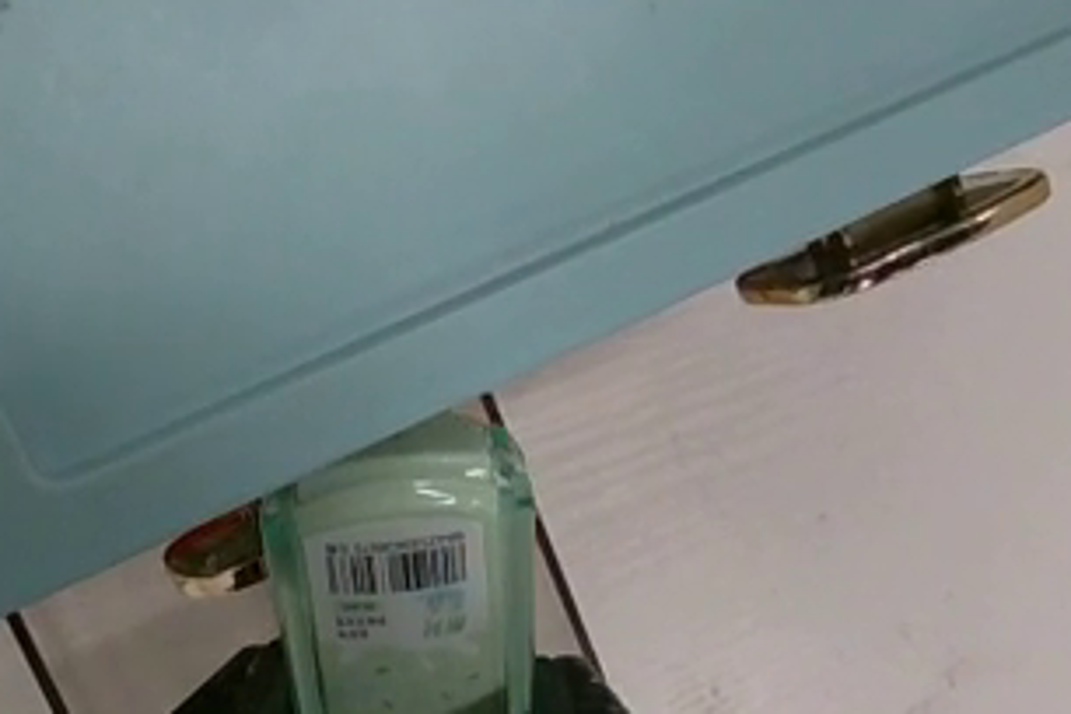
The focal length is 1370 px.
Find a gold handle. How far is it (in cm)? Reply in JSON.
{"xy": [978, 204], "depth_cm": 16.7}
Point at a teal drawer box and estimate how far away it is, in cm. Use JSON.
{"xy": [166, 75], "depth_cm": 11.2}
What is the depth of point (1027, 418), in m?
0.32
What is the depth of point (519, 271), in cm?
12.3
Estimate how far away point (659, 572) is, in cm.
29.7
